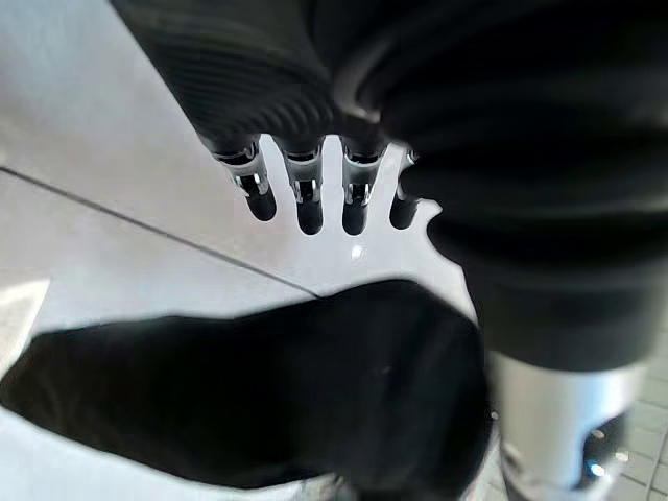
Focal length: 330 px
Measured from the camera, is point 129,130 farther than point 261,67?
Answer: yep
depth of point 546,304
Answer: 2.4 inches
the depth at point 358,198?
Answer: 6.8 inches
